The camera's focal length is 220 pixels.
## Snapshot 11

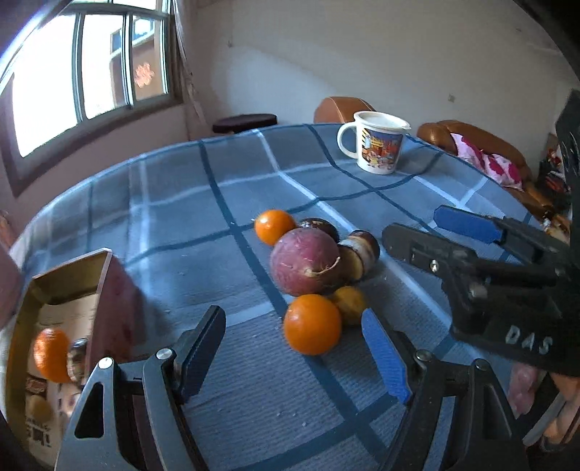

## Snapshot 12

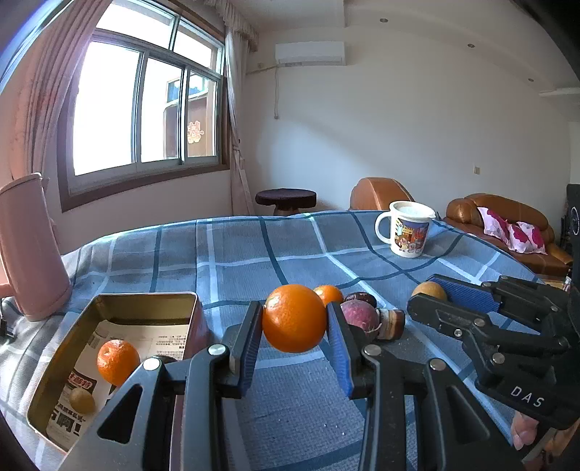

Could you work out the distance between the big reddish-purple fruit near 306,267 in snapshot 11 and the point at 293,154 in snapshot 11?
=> 10.9 in
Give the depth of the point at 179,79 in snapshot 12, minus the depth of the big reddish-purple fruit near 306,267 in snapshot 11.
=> 46.1 in
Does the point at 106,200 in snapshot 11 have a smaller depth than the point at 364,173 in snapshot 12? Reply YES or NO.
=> YES
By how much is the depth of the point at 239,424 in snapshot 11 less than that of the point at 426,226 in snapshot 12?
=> 11.0 in
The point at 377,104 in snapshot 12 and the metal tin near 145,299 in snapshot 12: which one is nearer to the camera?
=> The metal tin near 145,299 in snapshot 12
